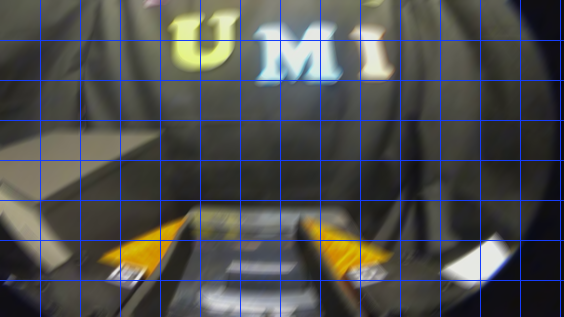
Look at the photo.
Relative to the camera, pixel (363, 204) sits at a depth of 1042 mm.
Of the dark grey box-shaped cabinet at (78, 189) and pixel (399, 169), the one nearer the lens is the dark grey box-shaped cabinet at (78, 189).
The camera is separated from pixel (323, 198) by 999 mm.
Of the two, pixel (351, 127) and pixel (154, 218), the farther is pixel (351, 127).
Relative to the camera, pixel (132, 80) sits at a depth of 713 mm.
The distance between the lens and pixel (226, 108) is 846 mm.
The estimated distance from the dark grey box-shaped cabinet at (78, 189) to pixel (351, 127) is 949 mm.
